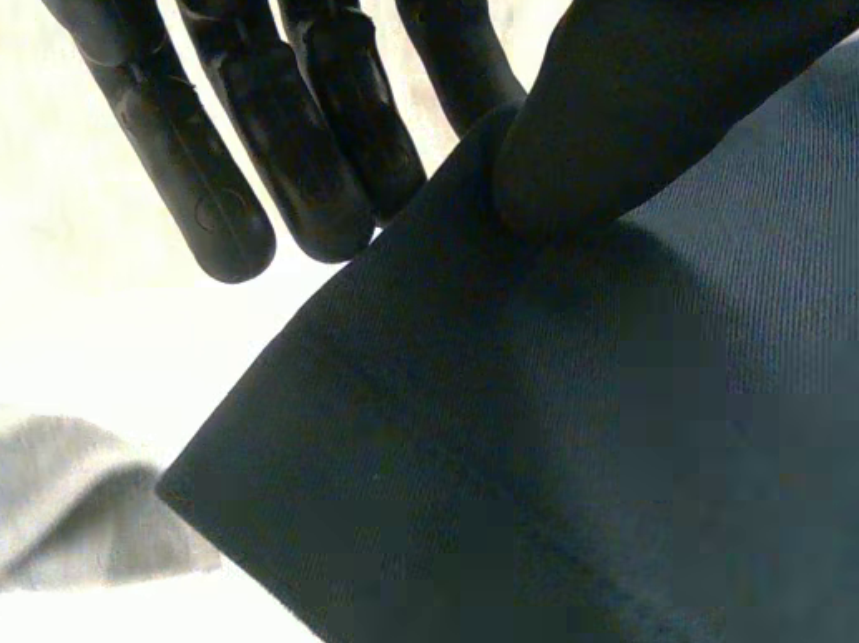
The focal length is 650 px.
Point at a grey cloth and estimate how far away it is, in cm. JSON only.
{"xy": [25, 494], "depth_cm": 33.3}
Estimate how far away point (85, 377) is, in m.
0.552
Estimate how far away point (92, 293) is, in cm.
66.5
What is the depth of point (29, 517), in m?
0.327
